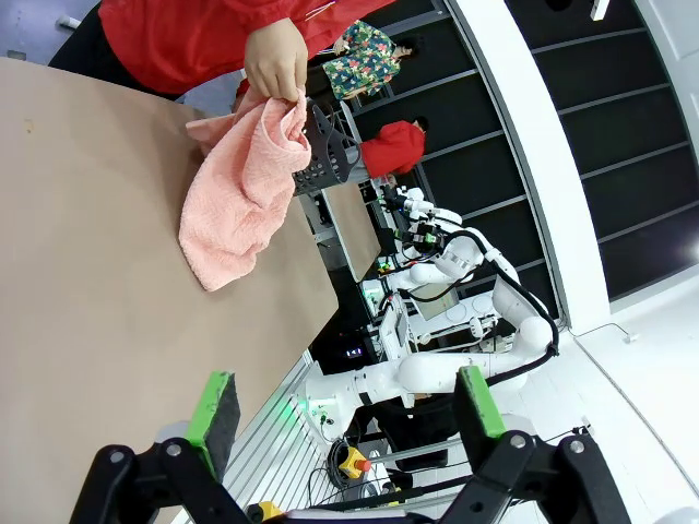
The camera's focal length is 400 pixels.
[request] Is pixel <338, 242> located more distant from the camera compared to pixel <668, 86>?
[reply] No
[request] camera to pixel <555, 292> distance pls
Give it in feet. Digits only.
[reply] 15.1
[request] Would you say pixel <658, 415> is behind pixel <296, 392>, depth-wise, from the camera's view?
[reply] Yes
[request] Guess how far pixel <371, 83> is from the lens. Give it in feet. Digits only.
[reply] 9.4
[request] Compute the depth of pixel <523, 171> in camera coordinates. Give it in feet. Digits only.
[reply] 14.0
